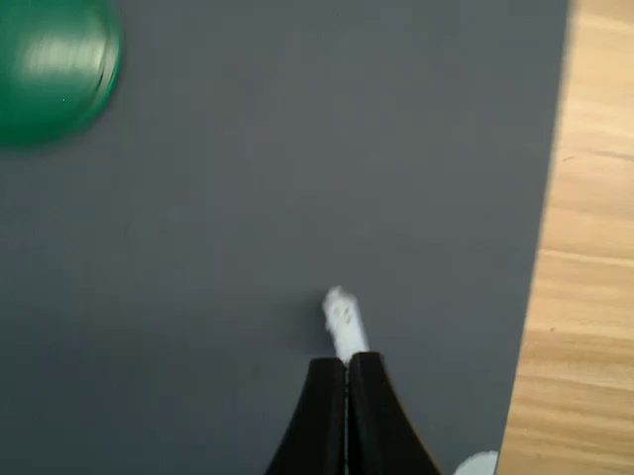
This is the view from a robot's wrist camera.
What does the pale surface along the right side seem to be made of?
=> It seems to be made of wood, as it has a visible grain.
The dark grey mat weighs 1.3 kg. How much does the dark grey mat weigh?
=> 1.3 kg
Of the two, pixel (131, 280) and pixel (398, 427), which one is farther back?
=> Pixel (131, 280).
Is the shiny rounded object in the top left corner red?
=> No, it is green.
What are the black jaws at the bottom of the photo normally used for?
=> Gripping and picking things up.
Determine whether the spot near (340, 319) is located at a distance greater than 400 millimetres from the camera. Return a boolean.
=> False
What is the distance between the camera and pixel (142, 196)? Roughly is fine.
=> Approximately 259 millimetres.
